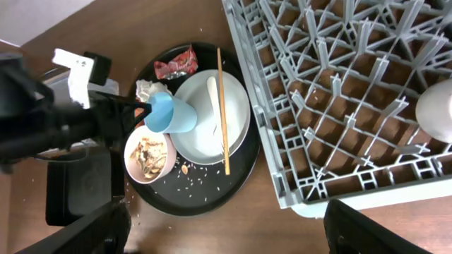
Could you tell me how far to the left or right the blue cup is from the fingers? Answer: left: 0.098 meters
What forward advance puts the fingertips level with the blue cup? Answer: 0.318 meters
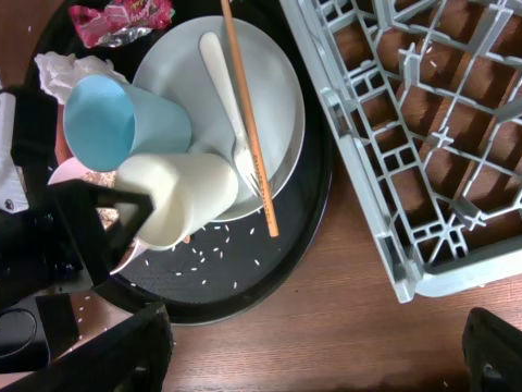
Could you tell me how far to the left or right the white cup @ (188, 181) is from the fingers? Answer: left: 0.099 meters
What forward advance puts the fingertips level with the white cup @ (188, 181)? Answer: 0.185 meters
